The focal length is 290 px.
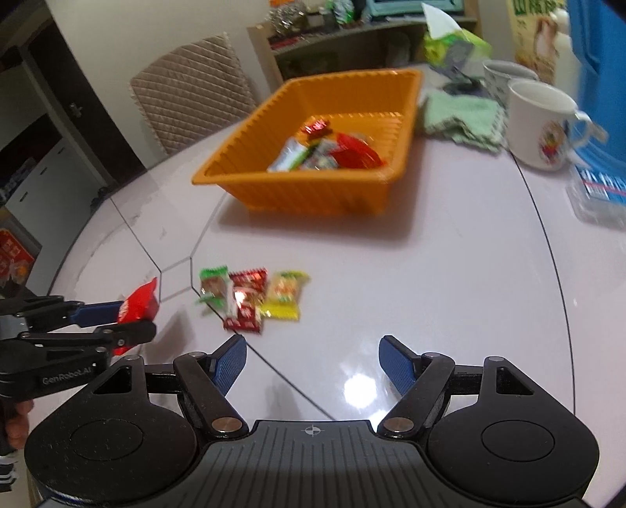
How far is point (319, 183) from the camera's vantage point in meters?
0.238

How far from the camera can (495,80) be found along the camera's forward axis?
284 millimetres

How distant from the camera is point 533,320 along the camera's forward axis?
0.555 ft

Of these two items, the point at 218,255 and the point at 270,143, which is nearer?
the point at 218,255

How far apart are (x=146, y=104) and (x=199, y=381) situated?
46.92 inches

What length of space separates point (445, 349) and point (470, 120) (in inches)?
10.91

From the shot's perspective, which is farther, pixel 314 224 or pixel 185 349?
pixel 314 224

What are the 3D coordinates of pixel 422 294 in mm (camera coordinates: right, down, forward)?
(84, 19, 211)

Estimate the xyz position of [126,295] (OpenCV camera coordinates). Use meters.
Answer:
(-0.231, 0.032, 0.311)

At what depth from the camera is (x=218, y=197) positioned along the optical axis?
1.200ft

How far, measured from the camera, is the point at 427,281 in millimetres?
216

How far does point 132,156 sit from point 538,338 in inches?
128.68

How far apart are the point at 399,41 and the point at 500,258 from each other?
1.160m

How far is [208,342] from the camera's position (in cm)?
24.0

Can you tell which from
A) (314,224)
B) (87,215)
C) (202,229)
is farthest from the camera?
(87,215)

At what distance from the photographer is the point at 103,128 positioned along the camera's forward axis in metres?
2.102

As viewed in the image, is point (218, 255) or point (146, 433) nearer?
point (146, 433)

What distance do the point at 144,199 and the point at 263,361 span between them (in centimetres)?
39.9

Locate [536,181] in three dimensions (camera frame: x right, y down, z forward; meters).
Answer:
(0.243, -0.097, 0.238)

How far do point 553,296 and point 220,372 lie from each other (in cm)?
23.5

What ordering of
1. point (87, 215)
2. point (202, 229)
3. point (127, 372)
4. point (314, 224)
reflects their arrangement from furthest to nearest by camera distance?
point (87, 215) > point (202, 229) > point (314, 224) > point (127, 372)

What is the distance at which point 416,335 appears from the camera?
195 mm

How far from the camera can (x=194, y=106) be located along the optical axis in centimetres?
93.2
